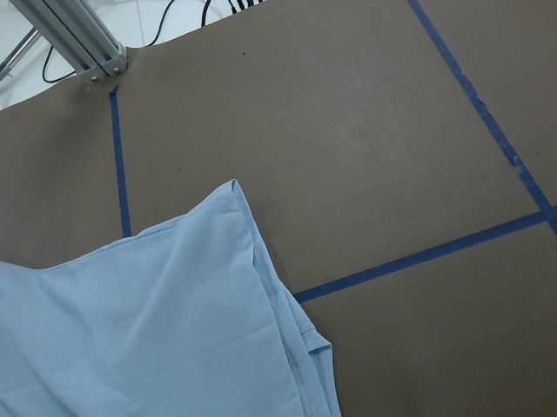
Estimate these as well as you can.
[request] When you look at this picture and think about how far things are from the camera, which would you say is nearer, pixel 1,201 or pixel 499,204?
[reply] Pixel 499,204.
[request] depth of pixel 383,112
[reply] About 0.433 meters.
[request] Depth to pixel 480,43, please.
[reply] About 0.439 meters.
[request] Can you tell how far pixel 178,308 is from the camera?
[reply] About 0.397 meters.
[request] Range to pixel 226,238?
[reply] About 0.415 meters.
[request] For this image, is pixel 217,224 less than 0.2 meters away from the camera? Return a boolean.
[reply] False
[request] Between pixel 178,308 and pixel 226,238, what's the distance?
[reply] About 0.084 meters.
